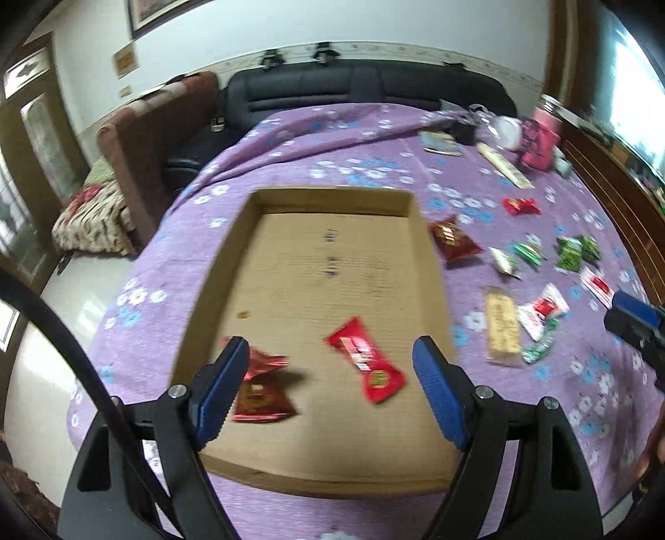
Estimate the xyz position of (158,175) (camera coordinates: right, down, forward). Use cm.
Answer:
(-91.6, -53.0, 106.5)

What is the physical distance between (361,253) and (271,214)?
13.3 cm

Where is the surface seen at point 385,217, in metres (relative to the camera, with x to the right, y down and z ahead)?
(0.069, -0.071, 0.308)

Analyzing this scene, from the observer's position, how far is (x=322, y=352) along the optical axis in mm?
203

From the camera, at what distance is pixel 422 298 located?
0.23m

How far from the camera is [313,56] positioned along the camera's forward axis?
1.13m

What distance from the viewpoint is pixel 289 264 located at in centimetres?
26.5

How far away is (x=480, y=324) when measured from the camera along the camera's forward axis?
212 millimetres

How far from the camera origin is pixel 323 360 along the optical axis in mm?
198

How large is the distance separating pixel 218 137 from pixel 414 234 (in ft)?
4.46

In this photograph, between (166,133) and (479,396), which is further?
(166,133)

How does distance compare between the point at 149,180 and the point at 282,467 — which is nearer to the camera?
the point at 282,467

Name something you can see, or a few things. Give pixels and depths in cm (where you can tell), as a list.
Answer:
- dark red packet (259, 388): 15.9 cm
- cardboard tray (333, 266): 26.0 cm
- yellow plaque (126, 61)
- bright red snack packet (365, 361): 17.9 cm

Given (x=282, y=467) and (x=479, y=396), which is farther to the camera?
(x=282, y=467)

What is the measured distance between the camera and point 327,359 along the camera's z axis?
0.20 meters

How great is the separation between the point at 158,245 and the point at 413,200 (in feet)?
1.10

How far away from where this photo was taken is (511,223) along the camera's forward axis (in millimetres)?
300

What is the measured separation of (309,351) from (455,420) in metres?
0.15
